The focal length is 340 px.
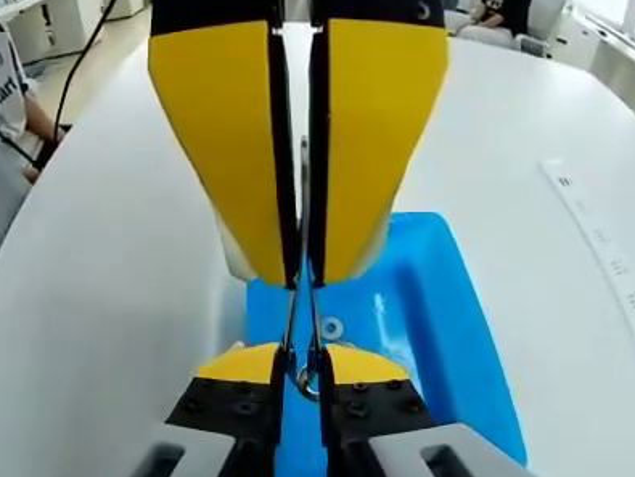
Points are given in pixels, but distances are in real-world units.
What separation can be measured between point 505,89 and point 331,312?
0.50m

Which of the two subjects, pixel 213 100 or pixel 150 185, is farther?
pixel 150 185

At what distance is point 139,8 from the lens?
9.917ft

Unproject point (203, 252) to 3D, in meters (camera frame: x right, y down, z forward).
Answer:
(-0.083, 0.012, 0.238)

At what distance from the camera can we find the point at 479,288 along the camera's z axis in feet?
0.77

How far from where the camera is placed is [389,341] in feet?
0.67

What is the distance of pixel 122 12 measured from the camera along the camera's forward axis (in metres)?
2.79

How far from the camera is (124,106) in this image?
0.36 metres

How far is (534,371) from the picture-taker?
192mm

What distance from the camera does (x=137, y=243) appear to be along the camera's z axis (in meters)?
0.24

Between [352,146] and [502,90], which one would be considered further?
[502,90]

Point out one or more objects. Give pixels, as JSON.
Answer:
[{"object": "thin tweezers", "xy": [303, 312]}]

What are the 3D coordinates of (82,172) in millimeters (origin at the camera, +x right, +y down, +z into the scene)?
(-237, -59, 279)

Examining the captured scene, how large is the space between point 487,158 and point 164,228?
13.10 inches

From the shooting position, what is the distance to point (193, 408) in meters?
0.07

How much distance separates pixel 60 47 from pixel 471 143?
366.0 cm

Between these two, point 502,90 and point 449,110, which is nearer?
point 449,110

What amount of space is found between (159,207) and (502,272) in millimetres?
285
